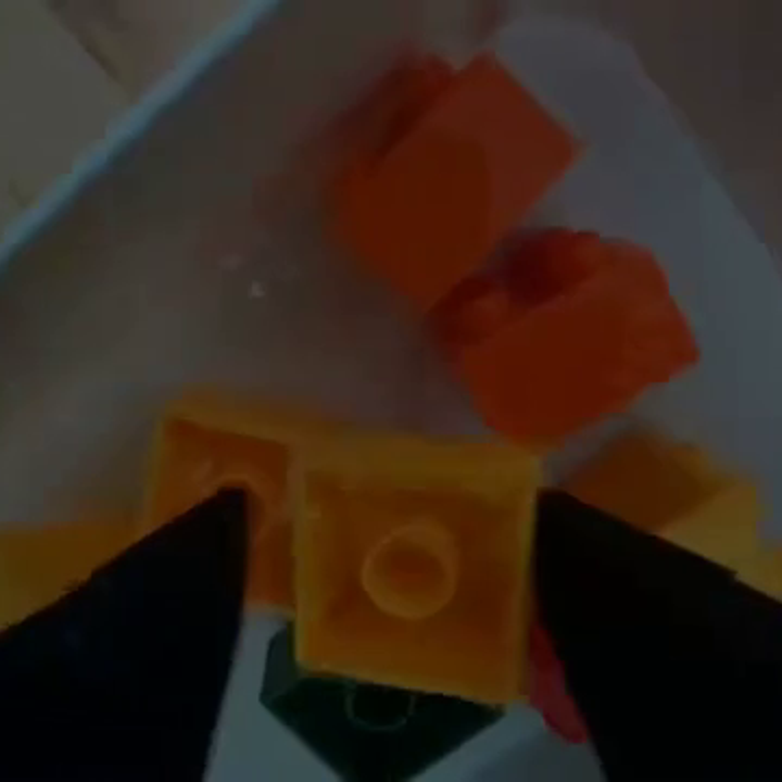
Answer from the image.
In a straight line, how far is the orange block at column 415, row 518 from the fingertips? 17 millimetres.
